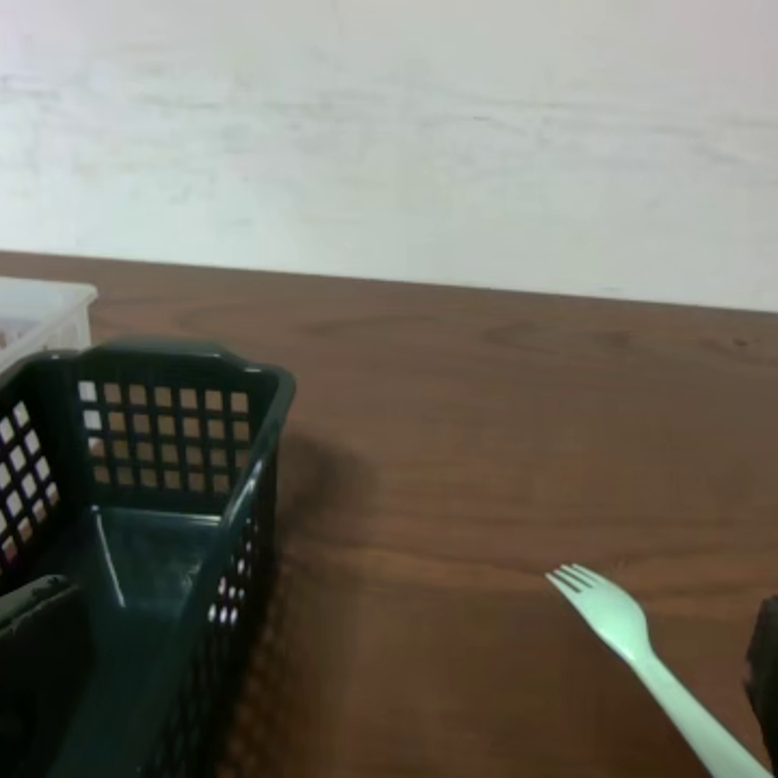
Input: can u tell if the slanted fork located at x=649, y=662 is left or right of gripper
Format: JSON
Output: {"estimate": "right"}
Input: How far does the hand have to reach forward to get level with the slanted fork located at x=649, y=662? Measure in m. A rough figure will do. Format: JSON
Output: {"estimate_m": 0.14}
